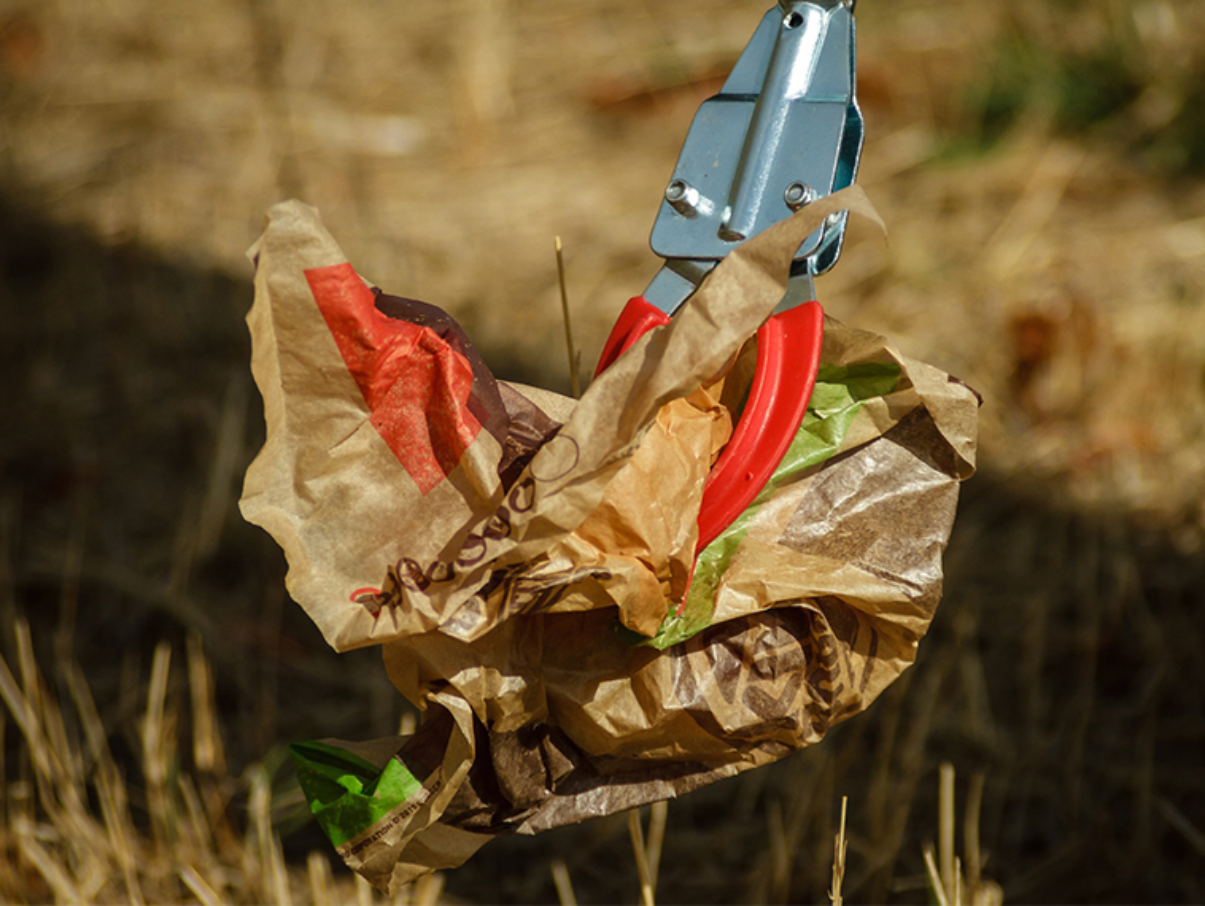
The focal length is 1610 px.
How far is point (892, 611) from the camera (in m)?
0.380
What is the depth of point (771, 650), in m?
0.381
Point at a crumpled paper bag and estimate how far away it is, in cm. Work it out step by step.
Position in the image: (585, 549)
Opposite edges: (248, 517), (948, 536)
Size in pixels = √((948 − 248)² + (536 − 517)²) = 700 px
Physical size ≈ 16.0 cm
Distance from the camera = focal length × physical size / size in pixels = 1610 × 16.0 / 700 = 36.8 cm
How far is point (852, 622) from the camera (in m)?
0.390
